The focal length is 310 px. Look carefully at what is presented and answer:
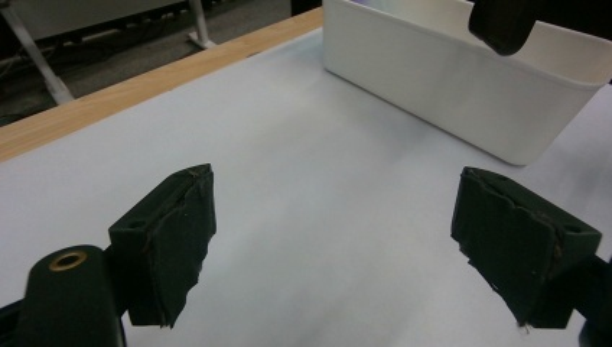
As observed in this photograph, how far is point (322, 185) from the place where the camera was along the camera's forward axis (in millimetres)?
278

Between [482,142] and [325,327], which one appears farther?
[482,142]

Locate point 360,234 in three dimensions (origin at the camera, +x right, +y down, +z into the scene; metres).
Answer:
(0.042, 0.047, 0.245)

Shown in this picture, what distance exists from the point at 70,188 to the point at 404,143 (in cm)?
31.1

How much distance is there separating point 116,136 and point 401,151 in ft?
0.944

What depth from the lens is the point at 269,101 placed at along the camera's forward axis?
36.1 centimetres

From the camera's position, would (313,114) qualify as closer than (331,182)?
No

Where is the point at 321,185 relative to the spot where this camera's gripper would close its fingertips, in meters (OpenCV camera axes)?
(0.004, 0.003, 0.165)

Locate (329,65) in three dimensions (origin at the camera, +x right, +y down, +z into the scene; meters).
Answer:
(0.030, -0.136, 0.395)

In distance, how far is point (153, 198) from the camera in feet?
0.239

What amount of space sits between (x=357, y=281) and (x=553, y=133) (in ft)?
0.681

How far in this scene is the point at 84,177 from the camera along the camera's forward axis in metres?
0.279

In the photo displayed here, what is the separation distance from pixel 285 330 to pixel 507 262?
0.162m

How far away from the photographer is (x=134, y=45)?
177.7 centimetres

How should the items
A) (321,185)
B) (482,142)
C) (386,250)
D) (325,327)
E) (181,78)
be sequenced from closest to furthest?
(325,327), (386,250), (321,185), (482,142), (181,78)

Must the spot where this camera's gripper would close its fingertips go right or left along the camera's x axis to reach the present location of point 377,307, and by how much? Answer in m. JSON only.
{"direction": "right", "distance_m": 0.038}

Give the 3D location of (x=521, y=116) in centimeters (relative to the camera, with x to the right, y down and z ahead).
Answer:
(18.2, -4.9, 26.2)

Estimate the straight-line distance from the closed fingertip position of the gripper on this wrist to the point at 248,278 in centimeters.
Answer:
13.4

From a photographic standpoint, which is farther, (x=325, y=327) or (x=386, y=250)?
(x=386, y=250)

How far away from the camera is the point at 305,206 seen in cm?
26.3

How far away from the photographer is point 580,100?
0.766 feet

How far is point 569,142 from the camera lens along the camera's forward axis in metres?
0.328

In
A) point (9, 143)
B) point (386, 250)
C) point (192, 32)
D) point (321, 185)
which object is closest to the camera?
point (386, 250)

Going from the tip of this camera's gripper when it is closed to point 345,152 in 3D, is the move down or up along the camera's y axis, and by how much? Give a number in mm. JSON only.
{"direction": "up", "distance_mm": 28}

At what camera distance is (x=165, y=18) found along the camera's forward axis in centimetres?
201.1

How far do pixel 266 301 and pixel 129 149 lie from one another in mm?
205
